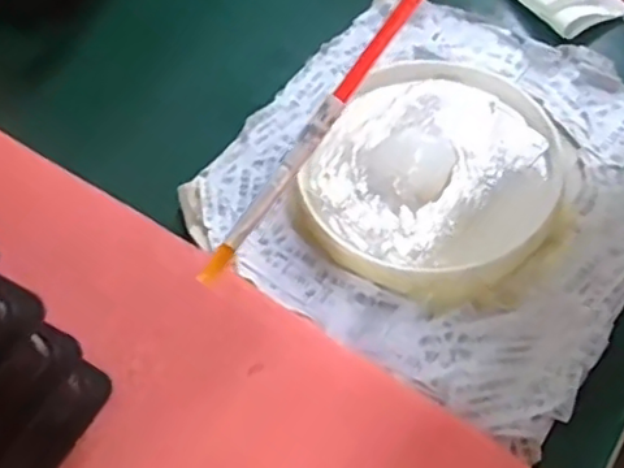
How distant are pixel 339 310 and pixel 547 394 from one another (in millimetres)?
92

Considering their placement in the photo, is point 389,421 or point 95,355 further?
point 95,355

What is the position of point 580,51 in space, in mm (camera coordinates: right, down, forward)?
(139, -95, 378)

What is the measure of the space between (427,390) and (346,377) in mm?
33

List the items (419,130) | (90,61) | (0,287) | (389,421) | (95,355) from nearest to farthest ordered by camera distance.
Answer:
(0,287) → (389,421) → (95,355) → (419,130) → (90,61)

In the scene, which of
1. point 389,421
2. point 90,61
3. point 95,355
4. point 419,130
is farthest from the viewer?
point 90,61

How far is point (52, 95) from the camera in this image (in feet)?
1.537

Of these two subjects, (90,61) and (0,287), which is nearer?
(0,287)

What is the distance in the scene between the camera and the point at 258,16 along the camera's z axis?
0.508 meters

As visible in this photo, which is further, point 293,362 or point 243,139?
point 243,139

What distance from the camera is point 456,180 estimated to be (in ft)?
1.099

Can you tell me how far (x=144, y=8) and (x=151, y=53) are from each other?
29 mm

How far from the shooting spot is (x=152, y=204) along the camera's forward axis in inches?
19.80

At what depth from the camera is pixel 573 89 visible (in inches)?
14.52

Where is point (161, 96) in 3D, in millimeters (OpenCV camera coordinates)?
(-100, -91, 498)

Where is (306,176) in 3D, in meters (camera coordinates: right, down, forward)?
(-0.003, -0.026, 0.339)

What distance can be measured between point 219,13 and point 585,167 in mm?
273

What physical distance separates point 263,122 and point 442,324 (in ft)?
0.462

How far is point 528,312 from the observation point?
0.308m

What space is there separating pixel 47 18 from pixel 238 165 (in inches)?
6.72

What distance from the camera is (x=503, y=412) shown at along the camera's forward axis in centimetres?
28.5

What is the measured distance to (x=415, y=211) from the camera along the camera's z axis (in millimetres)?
327

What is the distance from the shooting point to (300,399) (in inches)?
11.48
